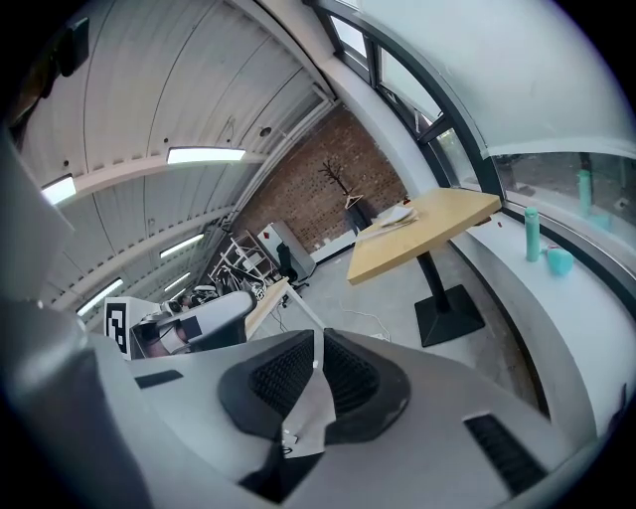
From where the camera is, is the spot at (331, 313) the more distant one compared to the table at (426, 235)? Yes.
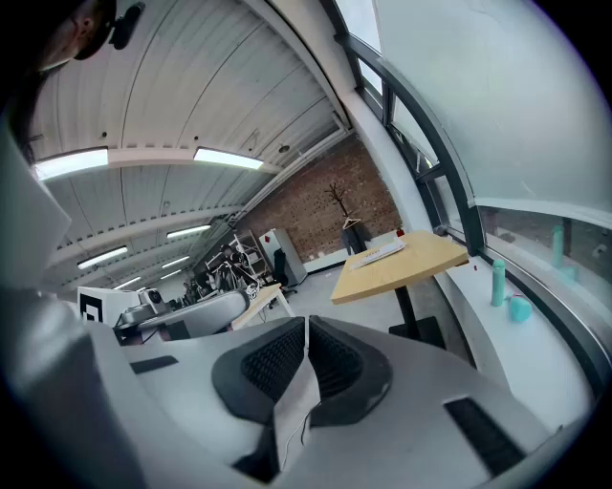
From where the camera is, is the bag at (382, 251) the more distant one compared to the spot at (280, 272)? No.
